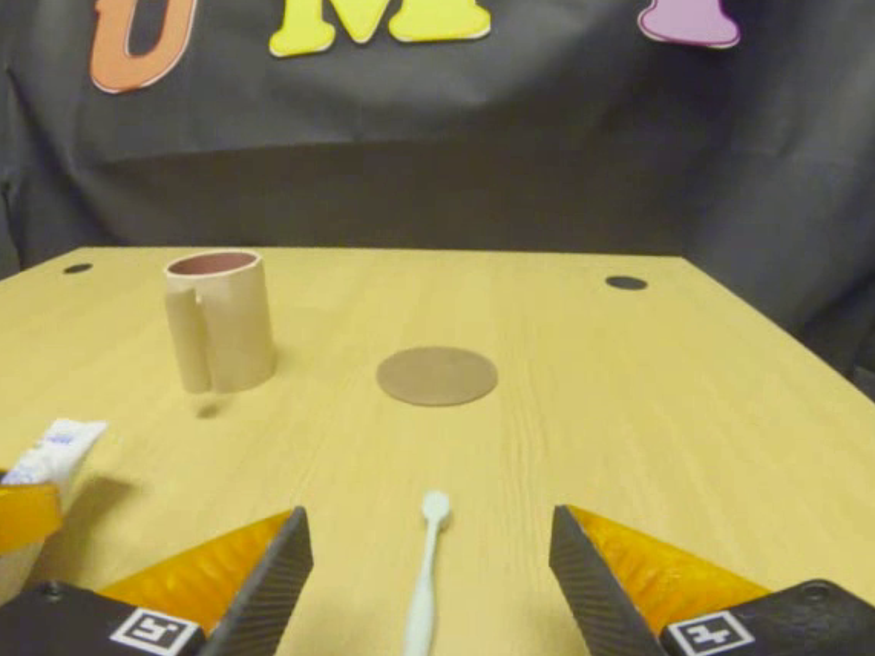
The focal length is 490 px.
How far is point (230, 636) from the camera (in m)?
0.070
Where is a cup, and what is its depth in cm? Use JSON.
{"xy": [215, 279], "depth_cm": 27.9}
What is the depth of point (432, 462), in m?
0.243
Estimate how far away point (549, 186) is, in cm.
64.7
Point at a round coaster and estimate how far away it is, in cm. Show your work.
Position in the image: (426, 374)
Endpoints: (376, 376), (497, 376)
Span in pixels = 497 - 376 = 121 px
True span ≈ 8.4 cm
Distance from the camera = focal length * true span / span in pixels = 490 * 8.4 / 121 = 34.0 cm
